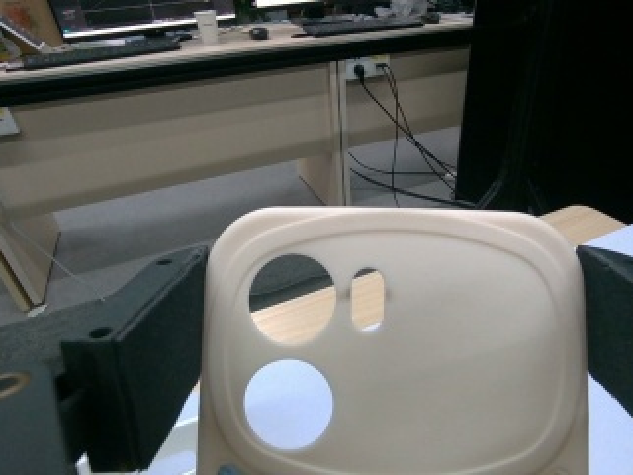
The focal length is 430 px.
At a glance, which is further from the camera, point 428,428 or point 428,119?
point 428,119

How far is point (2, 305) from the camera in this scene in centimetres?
161.0

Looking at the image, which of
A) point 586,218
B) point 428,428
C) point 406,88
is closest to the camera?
point 428,428

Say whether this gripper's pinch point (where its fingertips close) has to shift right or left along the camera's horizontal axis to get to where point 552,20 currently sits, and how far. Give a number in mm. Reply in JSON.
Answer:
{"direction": "right", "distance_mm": 619}

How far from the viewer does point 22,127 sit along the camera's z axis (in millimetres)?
1322

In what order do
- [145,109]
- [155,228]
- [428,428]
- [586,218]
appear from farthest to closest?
[155,228] → [145,109] → [586,218] → [428,428]

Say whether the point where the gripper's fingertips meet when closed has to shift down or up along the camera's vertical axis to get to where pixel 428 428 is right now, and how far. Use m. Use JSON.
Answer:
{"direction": "down", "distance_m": 0.029}

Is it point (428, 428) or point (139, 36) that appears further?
point (139, 36)

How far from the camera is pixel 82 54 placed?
4.487ft

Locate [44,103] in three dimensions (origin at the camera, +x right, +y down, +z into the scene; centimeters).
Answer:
(-78.4, -38.7, 130.9)

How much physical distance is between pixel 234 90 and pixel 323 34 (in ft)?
1.139

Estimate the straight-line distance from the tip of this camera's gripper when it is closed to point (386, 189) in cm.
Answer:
193.2

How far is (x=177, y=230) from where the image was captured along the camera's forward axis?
6.330 feet

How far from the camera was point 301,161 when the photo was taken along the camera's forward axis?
2147 millimetres

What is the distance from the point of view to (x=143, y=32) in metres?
1.634

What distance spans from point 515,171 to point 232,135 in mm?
973

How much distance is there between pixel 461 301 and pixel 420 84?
1.696 m

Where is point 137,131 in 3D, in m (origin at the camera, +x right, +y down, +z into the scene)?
(-0.573, -0.341, 1.435)

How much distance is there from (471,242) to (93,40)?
1.841 m

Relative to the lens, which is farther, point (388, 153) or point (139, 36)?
point (388, 153)

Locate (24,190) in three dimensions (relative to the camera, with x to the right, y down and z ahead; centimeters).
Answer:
(-91.1, -14.6, 142.4)

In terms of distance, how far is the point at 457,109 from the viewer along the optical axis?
5.711 feet

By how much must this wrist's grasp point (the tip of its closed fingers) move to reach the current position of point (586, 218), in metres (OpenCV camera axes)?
(0.360, -0.034, 0.458)

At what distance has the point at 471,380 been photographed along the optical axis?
0.080 meters

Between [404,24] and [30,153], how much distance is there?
1.261 metres

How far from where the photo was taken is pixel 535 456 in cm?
7.8

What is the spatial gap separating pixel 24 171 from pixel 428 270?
5.278 feet
